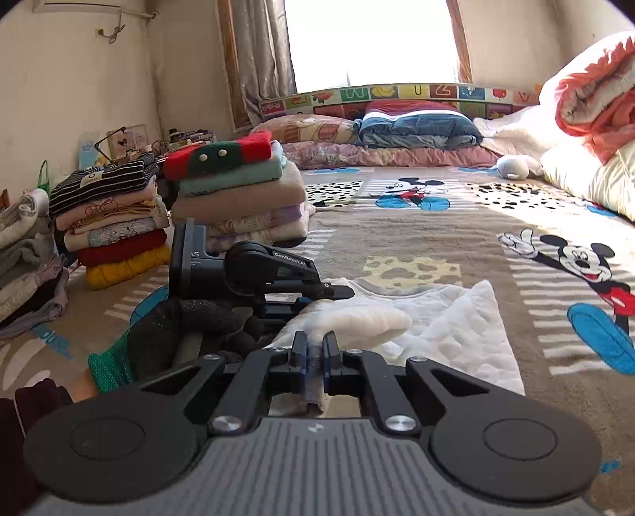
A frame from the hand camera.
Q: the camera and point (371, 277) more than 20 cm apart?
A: Yes.
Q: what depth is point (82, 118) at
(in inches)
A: Around 50 in.
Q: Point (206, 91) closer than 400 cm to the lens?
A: Yes.
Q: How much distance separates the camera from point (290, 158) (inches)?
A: Around 52 in.
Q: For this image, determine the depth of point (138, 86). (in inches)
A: Around 66 in.
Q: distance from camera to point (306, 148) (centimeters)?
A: Around 130 cm.
